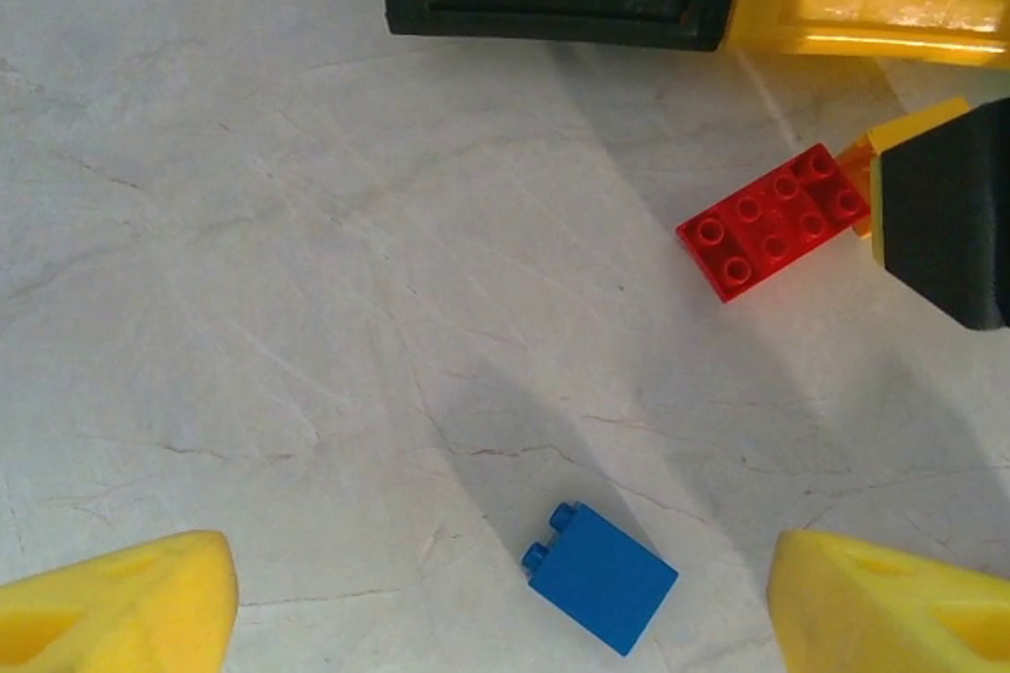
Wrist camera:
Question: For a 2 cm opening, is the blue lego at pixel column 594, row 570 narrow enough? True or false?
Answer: False.

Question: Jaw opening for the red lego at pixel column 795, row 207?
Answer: Approx. 3.0 cm.

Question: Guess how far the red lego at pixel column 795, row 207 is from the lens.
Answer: Approx. 24.1 cm.

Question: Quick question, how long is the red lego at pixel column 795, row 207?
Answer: Approx. 6.1 cm.

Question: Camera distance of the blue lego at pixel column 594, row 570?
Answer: Approx. 22.1 cm.

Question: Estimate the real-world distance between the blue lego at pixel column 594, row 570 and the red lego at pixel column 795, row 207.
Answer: Approx. 14.2 cm.

